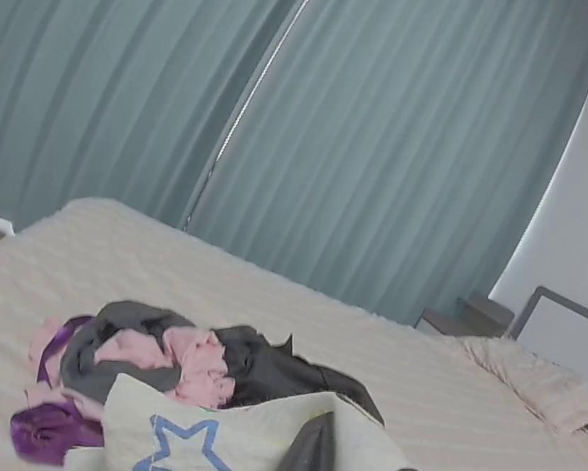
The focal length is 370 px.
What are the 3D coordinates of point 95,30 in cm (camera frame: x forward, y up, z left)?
(130.0, 81.7, 82.6)

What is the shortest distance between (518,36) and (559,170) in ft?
2.688

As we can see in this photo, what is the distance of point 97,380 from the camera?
349mm

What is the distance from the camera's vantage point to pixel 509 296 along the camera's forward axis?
1.860 meters

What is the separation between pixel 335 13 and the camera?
1441 millimetres

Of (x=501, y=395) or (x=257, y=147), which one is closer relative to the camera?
(x=501, y=395)

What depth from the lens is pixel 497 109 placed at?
169.5 cm

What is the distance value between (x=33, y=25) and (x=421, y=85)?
68.33 inches

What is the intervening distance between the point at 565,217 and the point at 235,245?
174.1 cm

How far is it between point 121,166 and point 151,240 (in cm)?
57.4

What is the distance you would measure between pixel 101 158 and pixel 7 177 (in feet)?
1.478

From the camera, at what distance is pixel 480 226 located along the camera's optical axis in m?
1.862

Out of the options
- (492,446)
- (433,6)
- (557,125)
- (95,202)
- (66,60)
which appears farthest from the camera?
(557,125)

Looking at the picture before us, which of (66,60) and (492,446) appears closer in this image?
(492,446)

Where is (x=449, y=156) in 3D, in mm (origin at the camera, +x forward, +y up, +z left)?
(1711, 396, -769)

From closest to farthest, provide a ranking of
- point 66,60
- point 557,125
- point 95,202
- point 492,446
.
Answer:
point 492,446
point 95,202
point 66,60
point 557,125

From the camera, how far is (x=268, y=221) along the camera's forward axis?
1623 mm

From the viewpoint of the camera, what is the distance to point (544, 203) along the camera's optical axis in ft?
6.115

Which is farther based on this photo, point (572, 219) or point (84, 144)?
point (572, 219)

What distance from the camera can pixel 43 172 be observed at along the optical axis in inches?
55.27

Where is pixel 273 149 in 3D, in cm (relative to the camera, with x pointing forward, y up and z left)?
(154.8, 36.1, 8.9)

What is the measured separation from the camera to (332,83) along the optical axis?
1.519 meters

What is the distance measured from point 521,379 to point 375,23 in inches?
63.91
